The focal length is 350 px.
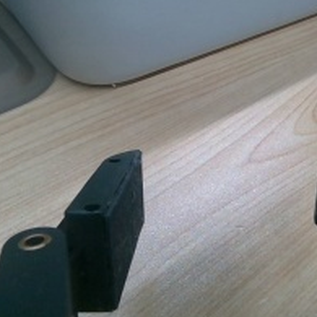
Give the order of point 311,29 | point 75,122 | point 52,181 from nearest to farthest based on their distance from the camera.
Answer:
point 52,181
point 75,122
point 311,29

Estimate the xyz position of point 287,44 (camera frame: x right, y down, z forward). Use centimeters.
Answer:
(7.9, -7.0, 20.9)

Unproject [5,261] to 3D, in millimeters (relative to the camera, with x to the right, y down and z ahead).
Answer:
(-26, 18, 63)

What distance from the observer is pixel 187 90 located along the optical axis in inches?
7.06

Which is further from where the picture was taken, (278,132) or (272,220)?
(278,132)

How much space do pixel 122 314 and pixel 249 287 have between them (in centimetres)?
4.2

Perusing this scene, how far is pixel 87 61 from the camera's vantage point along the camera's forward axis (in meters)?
0.16

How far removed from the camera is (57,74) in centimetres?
18.5

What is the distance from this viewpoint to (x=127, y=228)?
8.4cm

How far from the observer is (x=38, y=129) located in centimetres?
16.1

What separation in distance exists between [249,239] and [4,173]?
0.324ft

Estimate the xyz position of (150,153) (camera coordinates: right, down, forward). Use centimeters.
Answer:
(-0.3, -0.2, 15.2)

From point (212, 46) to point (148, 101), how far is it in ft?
0.17

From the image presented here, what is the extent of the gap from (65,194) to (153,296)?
0.05 metres

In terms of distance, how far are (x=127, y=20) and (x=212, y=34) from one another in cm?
5.5

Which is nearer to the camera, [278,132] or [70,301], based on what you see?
[70,301]

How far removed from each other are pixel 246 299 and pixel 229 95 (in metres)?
0.10

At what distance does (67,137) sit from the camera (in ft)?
0.52

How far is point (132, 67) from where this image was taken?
0.17 m

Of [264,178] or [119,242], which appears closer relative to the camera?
[119,242]

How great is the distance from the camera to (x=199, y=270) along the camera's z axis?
0.392 feet

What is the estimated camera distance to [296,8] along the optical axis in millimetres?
213

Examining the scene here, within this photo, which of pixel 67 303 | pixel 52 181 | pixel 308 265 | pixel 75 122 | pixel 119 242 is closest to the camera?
pixel 67 303
